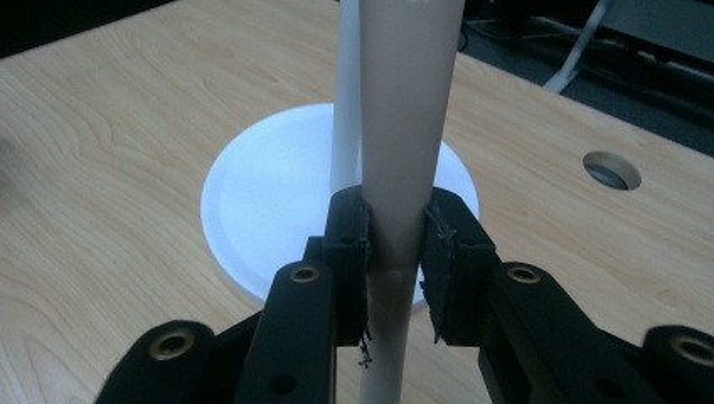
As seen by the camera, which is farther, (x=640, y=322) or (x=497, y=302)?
(x=640, y=322)

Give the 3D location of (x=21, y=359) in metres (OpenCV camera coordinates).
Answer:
(-0.187, 0.088, 0.204)

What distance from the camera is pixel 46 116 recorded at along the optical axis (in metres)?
0.333

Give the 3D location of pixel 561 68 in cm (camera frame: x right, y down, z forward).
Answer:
(85.4, -55.5, 151.3)

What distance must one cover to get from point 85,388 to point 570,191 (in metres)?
0.366

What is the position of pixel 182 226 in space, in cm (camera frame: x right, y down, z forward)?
(-12.7, 1.8, 26.6)

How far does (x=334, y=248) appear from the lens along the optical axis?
74mm

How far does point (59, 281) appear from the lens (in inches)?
9.20

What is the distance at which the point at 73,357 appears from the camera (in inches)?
8.10

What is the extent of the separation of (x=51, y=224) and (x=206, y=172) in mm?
111

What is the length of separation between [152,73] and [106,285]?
249mm

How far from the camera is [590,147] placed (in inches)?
13.77

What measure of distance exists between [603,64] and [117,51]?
1.923 metres

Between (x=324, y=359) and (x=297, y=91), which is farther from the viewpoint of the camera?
(x=297, y=91)

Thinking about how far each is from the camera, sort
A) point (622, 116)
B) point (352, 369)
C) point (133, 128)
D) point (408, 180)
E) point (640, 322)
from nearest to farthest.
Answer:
1. point (408, 180)
2. point (352, 369)
3. point (640, 322)
4. point (133, 128)
5. point (622, 116)

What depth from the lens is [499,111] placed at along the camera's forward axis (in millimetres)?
378

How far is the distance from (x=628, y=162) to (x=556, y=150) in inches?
2.65

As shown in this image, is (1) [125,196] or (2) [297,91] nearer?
(1) [125,196]

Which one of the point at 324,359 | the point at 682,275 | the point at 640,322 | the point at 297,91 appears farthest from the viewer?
the point at 297,91

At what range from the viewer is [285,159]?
11.91 inches

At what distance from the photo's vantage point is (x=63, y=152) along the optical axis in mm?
306

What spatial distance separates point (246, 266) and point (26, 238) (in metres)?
0.160

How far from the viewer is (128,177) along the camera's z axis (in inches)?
11.51
